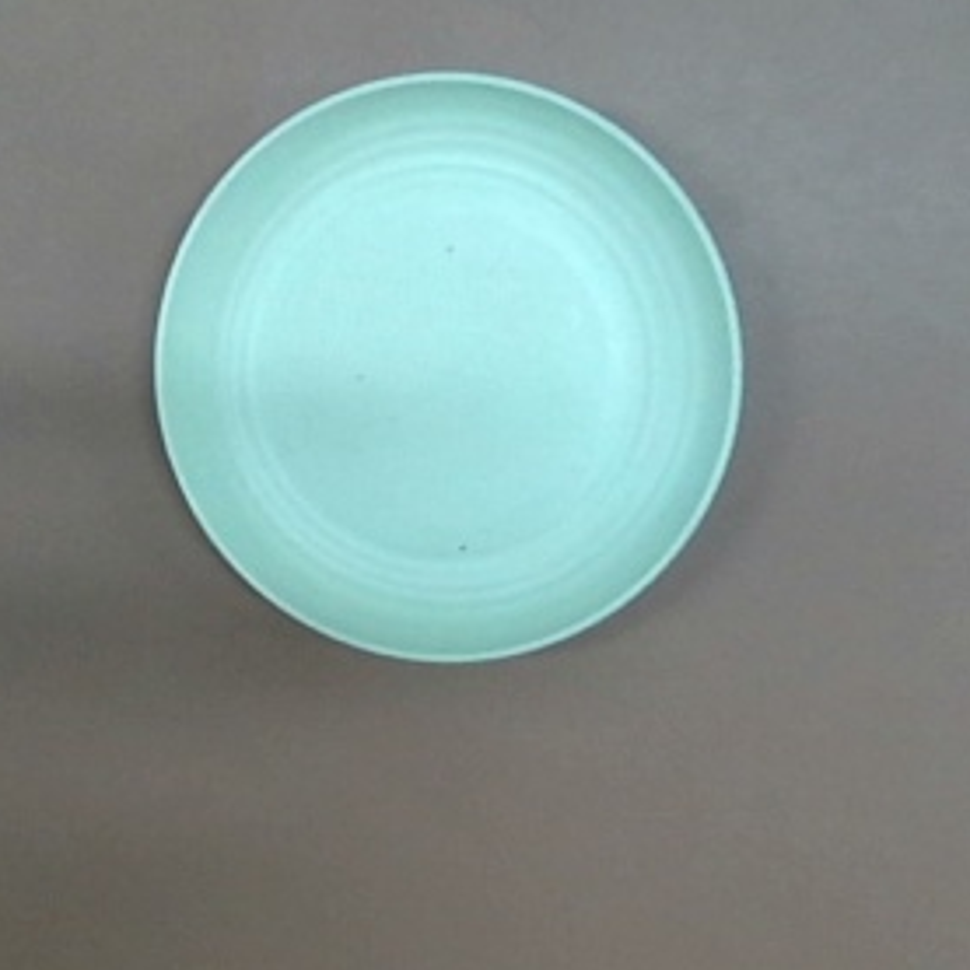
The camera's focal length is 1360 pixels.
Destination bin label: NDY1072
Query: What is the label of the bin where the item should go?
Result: NDY1072
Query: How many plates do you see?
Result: Just one.
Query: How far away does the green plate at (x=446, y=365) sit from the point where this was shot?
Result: about 0.541 m
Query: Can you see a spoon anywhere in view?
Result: No, there is no spoon in view.
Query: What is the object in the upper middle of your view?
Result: It is a round, light green plate.
